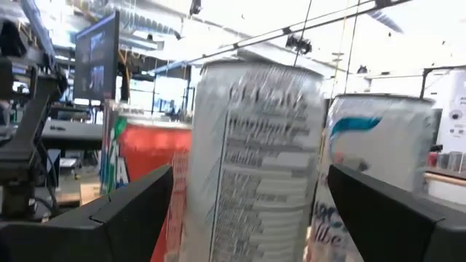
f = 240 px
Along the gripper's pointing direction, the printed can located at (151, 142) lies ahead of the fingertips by 5.6 centimeters.
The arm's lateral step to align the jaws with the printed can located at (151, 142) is 6.6 centimeters to the left.
